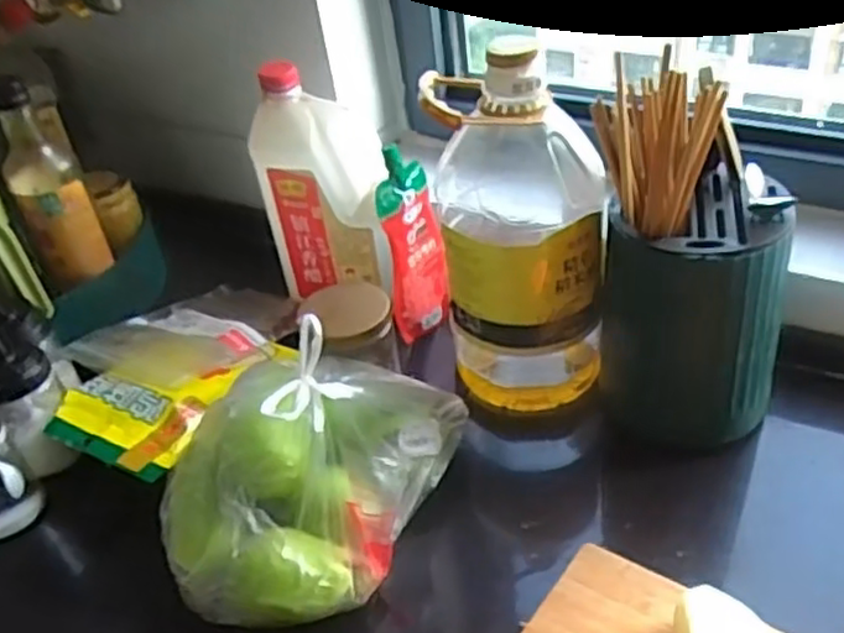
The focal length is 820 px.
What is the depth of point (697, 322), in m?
0.632
